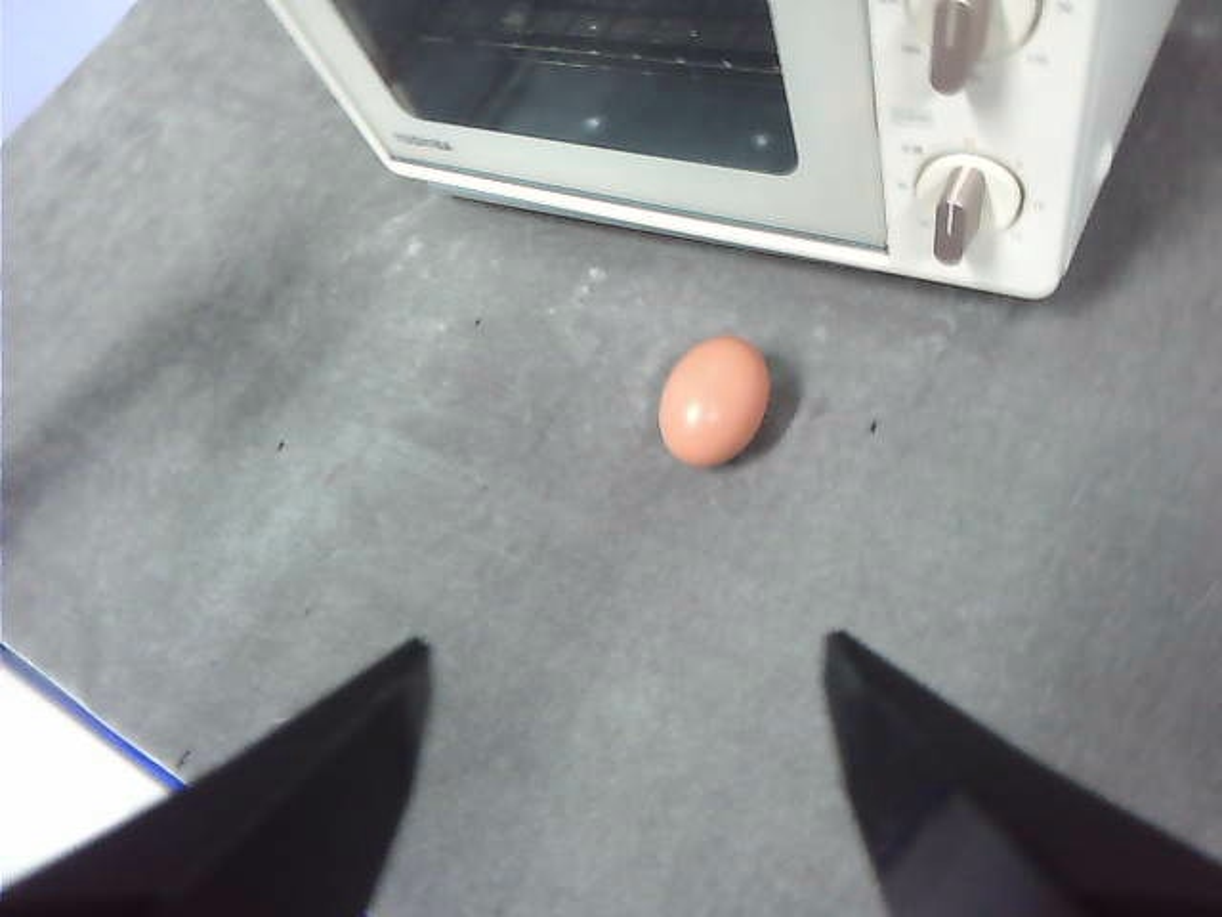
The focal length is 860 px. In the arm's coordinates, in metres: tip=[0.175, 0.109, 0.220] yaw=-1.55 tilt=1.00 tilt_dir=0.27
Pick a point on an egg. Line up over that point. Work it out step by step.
Egg: pixel (716, 398)
Going straight down, the gripper lands at: (841, 871)
Error right in the image ≈ -0.021 m
Error up in the image ≈ 0.166 m
Image right, in the arm's axes = (cos(yaw), sin(yaw)) = (cos(-1.55), sin(-1.55)) = (0.021, -1.000)
Image up, in the arm's axes = (-sin(yaw), cos(yaw)) = (1.000, 0.021)
Move = error right × image right + error up × image up = -0.021 × (0.021, -1.000) + 0.166 × (1.000, 0.021) = (0.166, 0.024) m
Goal = tip + move = (0.175, 0.109) + (0.166, 0.024) = (0.341, 0.133) m
Distance to move = √(0.166² + 0.024²) = 0.168 m
Lined up before moving (within 0.02 m)? 0.168 ≥ 0.02, so no
